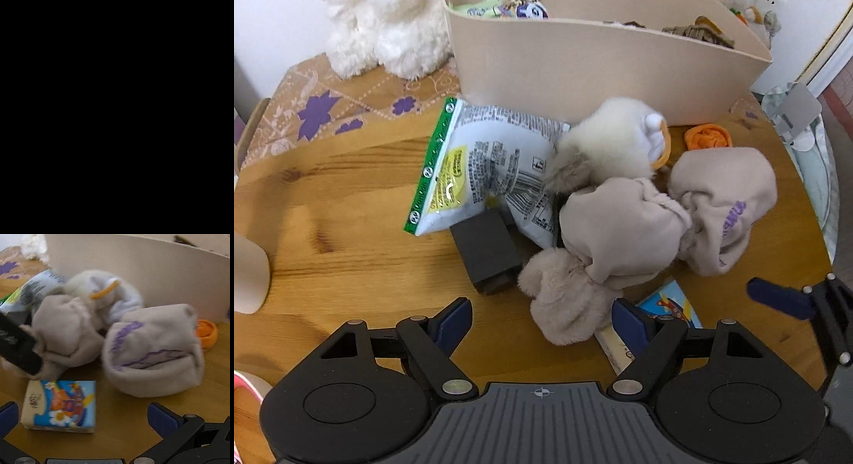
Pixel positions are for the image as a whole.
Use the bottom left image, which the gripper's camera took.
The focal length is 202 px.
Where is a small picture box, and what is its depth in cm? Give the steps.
Pixel: (60, 405)
Edge pixels: (57, 431), (58, 380)
Size in the image = sqrt((58 - 57)^2 + (431 - 380)^2) = 51 px
True size ≈ 4.6 cm
Distance from the camera = focal length * true size / size in the image = 202 * 4.6 / 51 = 18.2 cm
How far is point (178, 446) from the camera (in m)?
0.065
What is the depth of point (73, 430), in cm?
16.7
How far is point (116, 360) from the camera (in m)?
0.158
